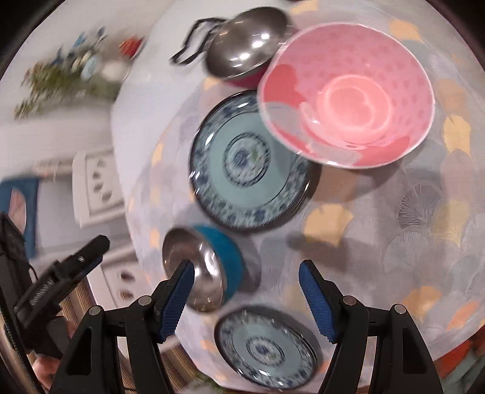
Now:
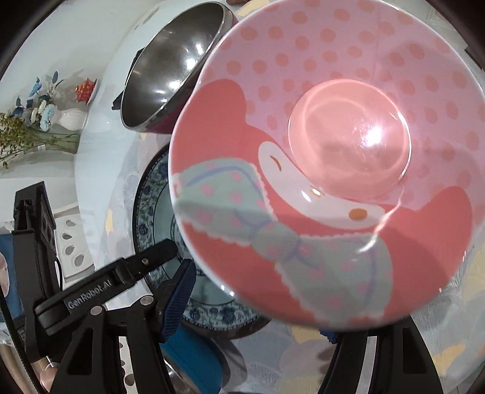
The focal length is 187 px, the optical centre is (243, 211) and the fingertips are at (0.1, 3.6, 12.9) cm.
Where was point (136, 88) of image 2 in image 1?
[220, 53]
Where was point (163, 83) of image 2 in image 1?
[238, 53]
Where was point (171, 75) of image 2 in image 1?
[243, 49]
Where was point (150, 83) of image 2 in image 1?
[230, 52]
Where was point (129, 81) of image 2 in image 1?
[213, 47]
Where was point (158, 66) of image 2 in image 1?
[235, 42]
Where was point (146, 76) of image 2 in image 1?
[227, 47]
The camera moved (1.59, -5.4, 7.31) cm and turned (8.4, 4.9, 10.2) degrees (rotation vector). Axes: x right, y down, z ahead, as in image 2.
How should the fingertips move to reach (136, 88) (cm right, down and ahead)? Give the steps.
Match in image 1: (220, 53)
Lens distortion: too large to triangulate
Estimated depth ≈ 12.6 cm
Right of the camera ≈ -10.2 cm
Down from the camera ≈ -11.8 cm
Offset = (right, down, depth) − fingertips = (-10.2, -11.8, 12.6) − (0.1, 3.6, 12.9) = (-10.3, -15.4, -0.3) cm
Would closing now pinch that exact spot? no
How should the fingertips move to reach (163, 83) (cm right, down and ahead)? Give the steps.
Match in image 1: (238, 53)
Lens distortion: too large to triangulate
Estimated depth ≈ 13.8 cm
Right of the camera ≈ -7.8 cm
Down from the camera ≈ -12.5 cm
Offset = (right, down, depth) − fingertips = (-7.8, -12.5, 13.8) − (0.1, 3.6, 12.9) = (-7.9, -16.1, 0.9) cm
Would closing now pinch that exact spot? no
